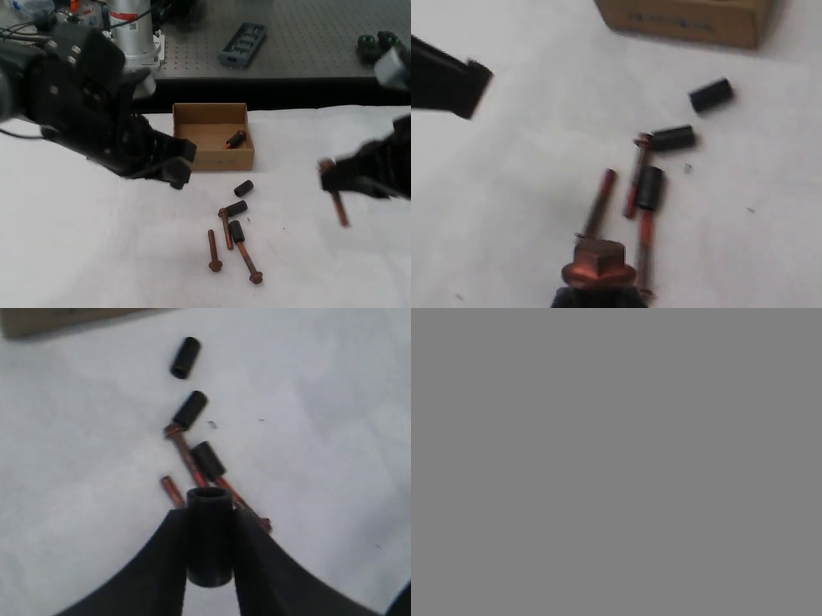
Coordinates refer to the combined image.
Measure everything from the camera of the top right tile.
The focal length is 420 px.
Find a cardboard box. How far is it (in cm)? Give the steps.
Location: (694, 20)
Edges: (606, 25), (767, 25)
Span in pixels = 767 - 606 = 161 px
Real span ≈ 15.0 cm
Depth = focal length × real span / span in pixels = 420 × 15.0 / 161 = 39.1 cm
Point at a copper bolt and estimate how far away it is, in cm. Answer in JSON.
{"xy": [598, 261], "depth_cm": 10.1}
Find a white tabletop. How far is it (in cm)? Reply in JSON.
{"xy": [446, 222], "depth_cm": 42.6}
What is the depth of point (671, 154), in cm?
36.1
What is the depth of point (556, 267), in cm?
36.8
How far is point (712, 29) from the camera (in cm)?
36.3
